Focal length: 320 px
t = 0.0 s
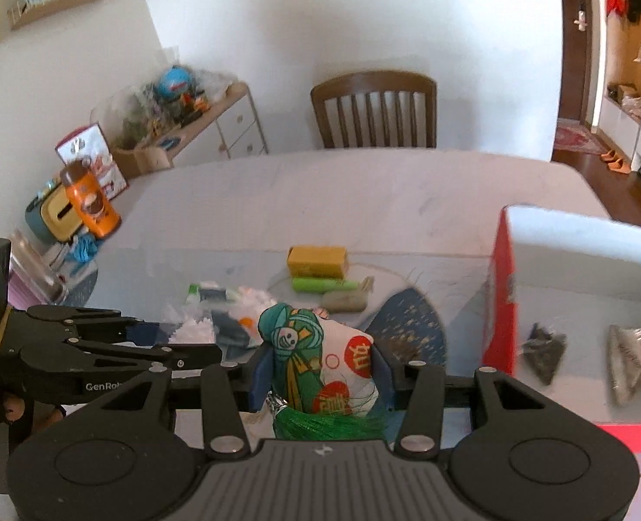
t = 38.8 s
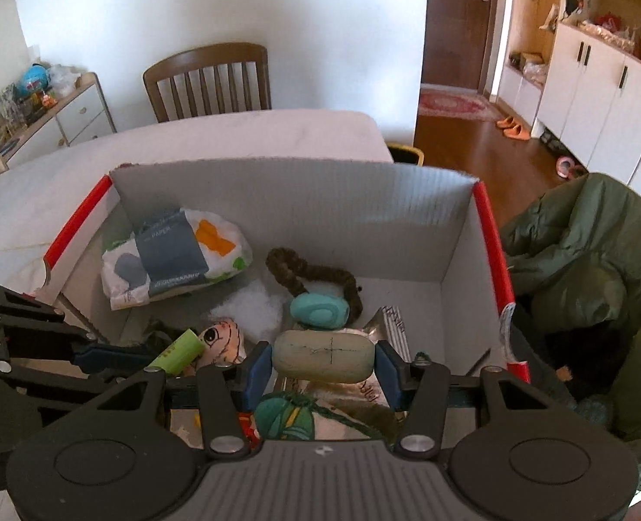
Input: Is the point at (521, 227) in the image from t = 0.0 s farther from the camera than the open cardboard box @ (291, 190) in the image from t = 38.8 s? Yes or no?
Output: yes
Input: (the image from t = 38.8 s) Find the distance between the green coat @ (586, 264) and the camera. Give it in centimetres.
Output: 37.1
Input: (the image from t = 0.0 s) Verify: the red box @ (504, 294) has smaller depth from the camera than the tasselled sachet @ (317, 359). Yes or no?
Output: no
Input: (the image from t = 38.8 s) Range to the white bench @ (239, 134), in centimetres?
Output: 44.4
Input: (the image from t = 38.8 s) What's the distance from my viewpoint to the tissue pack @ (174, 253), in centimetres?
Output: 21.3
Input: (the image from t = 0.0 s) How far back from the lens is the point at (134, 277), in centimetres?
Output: 49.7
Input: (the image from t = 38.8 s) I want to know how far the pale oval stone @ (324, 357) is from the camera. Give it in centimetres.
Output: 13.6
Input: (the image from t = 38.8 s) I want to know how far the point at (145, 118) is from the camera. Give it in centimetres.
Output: 112.3
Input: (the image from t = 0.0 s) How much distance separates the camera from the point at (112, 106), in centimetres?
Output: 83.4
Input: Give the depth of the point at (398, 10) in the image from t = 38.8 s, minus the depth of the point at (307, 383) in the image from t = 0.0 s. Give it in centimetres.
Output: 71.9
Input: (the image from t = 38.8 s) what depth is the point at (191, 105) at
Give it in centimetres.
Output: 101.9
